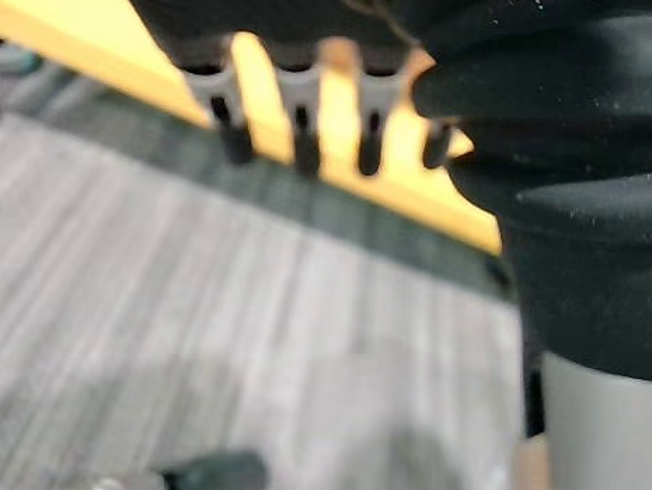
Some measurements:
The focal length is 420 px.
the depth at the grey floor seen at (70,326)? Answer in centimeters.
44.5 centimeters
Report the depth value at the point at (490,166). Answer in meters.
0.062 meters
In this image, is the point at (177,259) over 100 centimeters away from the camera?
nope
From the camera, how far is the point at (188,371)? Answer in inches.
18.5 inches
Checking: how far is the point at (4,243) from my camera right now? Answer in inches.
18.2 inches
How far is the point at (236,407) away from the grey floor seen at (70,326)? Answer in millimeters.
200 millimeters
